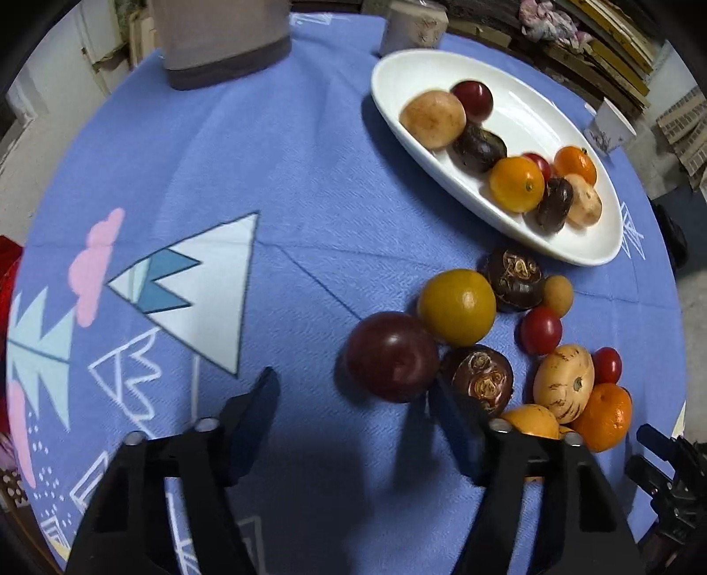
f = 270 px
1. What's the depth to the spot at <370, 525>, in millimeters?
About 105 mm from the camera.
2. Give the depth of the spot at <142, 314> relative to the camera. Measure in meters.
It's about 0.120 m away.
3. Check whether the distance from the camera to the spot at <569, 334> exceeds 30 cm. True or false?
false
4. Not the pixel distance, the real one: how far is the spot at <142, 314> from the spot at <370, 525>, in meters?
I'd say 0.169 m.
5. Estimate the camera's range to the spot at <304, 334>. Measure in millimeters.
129 mm, roughly.
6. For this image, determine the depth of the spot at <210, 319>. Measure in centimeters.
I'd estimate 12.5 cm.
